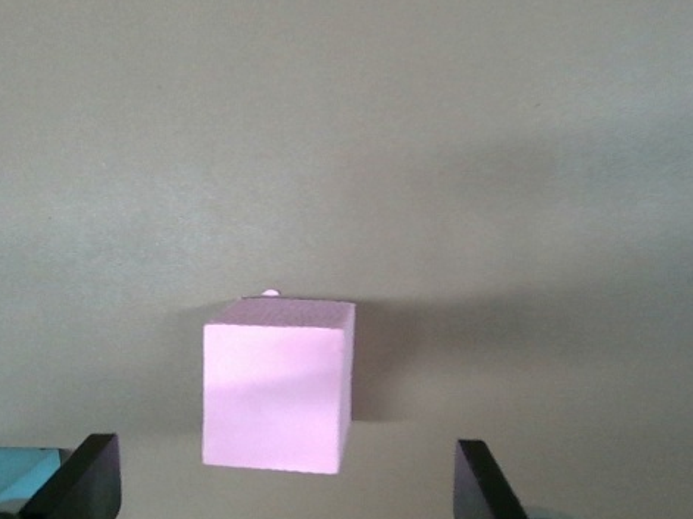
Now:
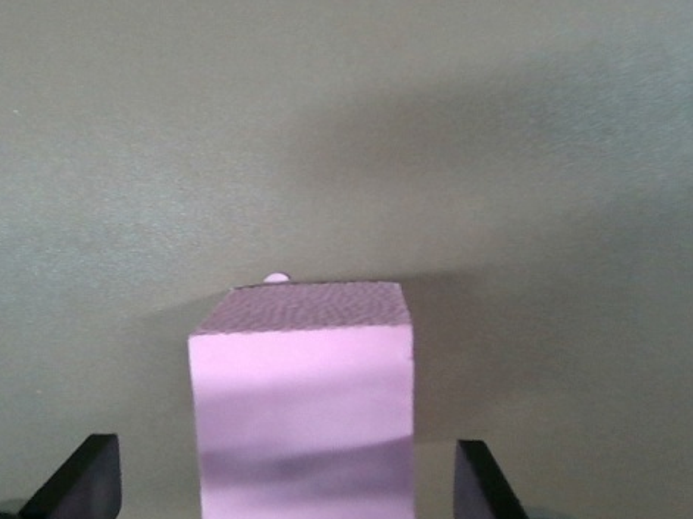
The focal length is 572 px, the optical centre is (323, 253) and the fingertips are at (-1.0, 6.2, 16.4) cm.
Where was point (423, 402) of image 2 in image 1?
[358, 389]
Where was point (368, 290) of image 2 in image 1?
[330, 306]
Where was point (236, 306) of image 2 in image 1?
[238, 309]
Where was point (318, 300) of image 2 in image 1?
[294, 310]
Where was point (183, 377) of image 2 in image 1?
[198, 354]
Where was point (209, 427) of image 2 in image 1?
[213, 386]
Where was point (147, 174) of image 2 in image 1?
[188, 214]
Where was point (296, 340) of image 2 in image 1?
[275, 333]
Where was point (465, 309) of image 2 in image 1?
[400, 327]
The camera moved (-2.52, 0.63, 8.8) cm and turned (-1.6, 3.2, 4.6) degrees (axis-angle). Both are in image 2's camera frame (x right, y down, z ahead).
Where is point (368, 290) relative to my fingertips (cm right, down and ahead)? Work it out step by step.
Match in image 1: (330, 306)
Lens distortion: small
Corrected for the turn = (330, 306) rotated by (1.6, -3.2, -4.6) degrees = (302, 291)
Disparity in x = 302 - 368 = -66 px
Pixels from centre = 302 - 323 = -21 px
Depth = (focal length × move right - pixels from centre × move ahead) / disparity = (572 × (-2.52) - (-21) × 8.8) / (-66) = (-1441.44 - (-184.8)) / (-66) = -1256.64 / (-66) = 19.0 cm
Right of the camera = (x - centre x) × depth / focal length = (368 - 323) × 19.0 / 572 = 1.5 cm
Down from the camera = (y - centre y) × depth / focal length = (290 - 253) × 19.0 / 572 = 1.2 cm
From the fingertips = (right, down, depth) - fingertips = (1.5, 1.2, 19.0) - (-1.0, 6.2, 16.4) = (2.5, -5.0, 2.6) cm
Is that point where the fingertips would close? no
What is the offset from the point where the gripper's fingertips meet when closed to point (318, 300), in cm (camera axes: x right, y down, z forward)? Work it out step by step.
Match in image 1: (294, 310)
Lens distortion: small
Corrected for the turn = (294, 310) rotated by (1.6, -3.2, -4.6) degrees = (266, 298)
Disparity in x = 266 - 318 = -52 px
Pixels from centre = 266 - 323 = -57 px
Depth = (focal length × move right - pixels from centre × move ahead) / disparity = (572 × (-2.52) - (-57) × 8.8) / (-52) = (-1441.44 - (-501.6)) / (-52) = -939.84 / (-52) = 18.1 cm
Right of the camera = (x - centre x) × depth / focal length = (318 - 323) × 18.1 / 572 = -0.2 cm
Down from the camera = (y - centre y) × depth / focal length = (300 - 253) × 18.1 / 572 = 1.5 cm
From the fingertips = (right, down, depth) - fingertips = (-0.2, 1.5, 18.1) - (-1.0, 6.2, 16.4) = (0.8, -4.7, 1.7) cm
Is that point where the fingertips would close? no
